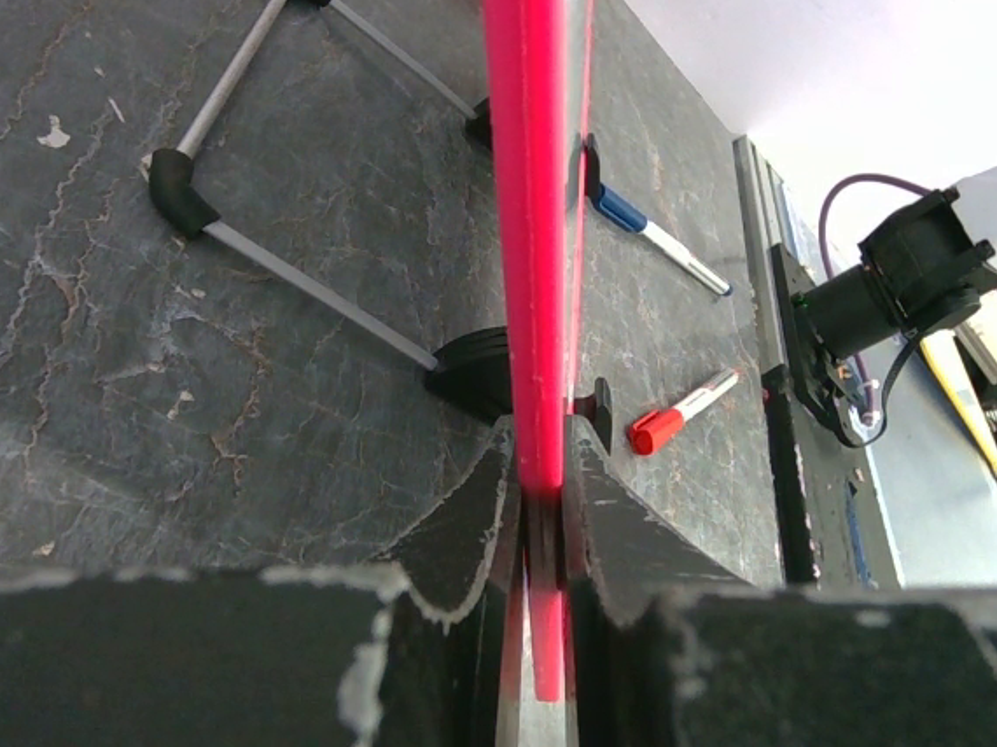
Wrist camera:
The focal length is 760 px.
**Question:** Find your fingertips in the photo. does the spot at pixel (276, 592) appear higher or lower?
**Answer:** lower

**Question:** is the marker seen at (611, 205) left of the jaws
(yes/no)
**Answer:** no

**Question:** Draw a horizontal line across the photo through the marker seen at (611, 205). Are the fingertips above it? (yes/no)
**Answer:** no

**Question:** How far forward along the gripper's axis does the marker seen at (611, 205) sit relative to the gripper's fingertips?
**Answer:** 249 mm

